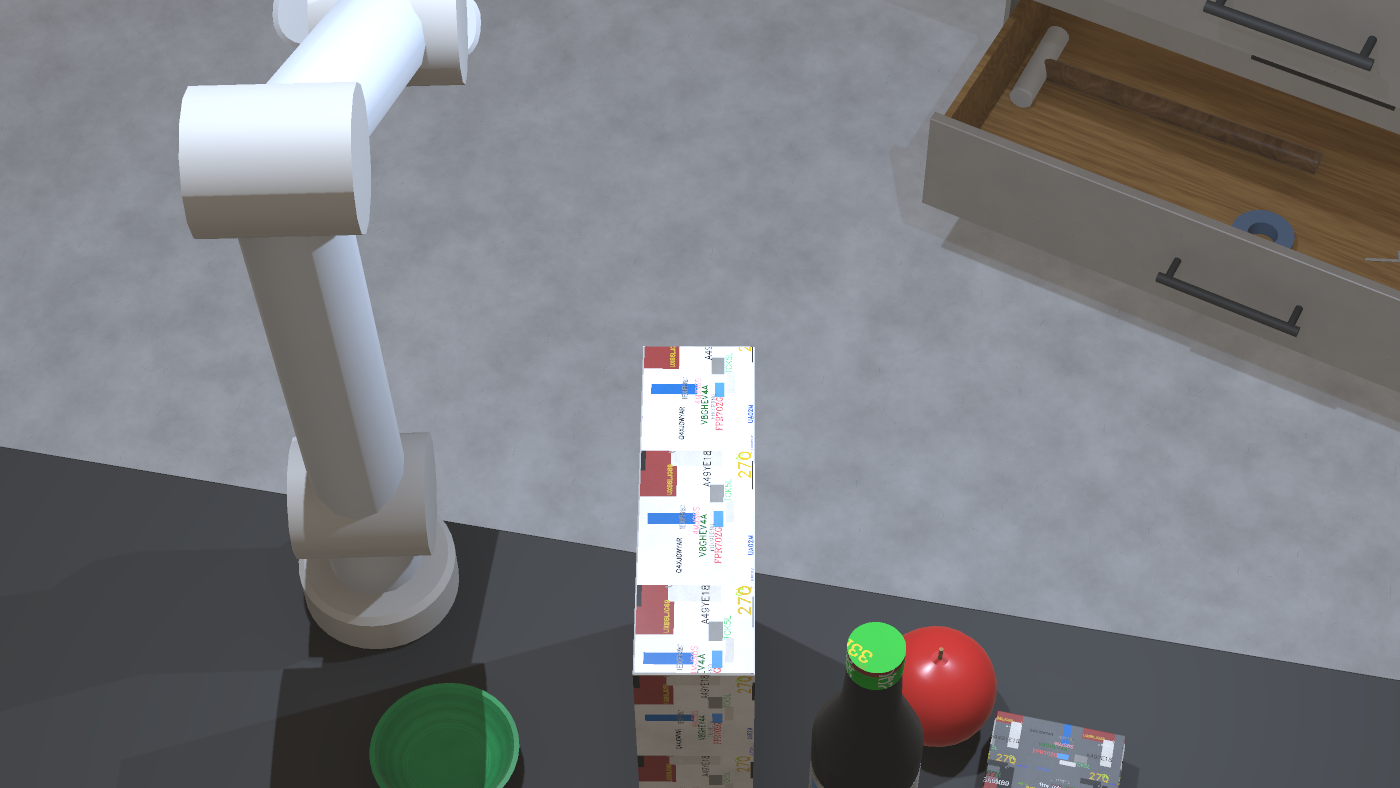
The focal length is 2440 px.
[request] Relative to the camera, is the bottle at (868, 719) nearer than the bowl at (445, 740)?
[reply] Yes
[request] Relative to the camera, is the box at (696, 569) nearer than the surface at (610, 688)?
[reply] Yes
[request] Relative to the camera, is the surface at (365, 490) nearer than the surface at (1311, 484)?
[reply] Yes
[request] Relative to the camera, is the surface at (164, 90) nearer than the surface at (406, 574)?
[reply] No
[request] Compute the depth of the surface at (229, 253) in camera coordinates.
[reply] Estimated at 9.2ft.
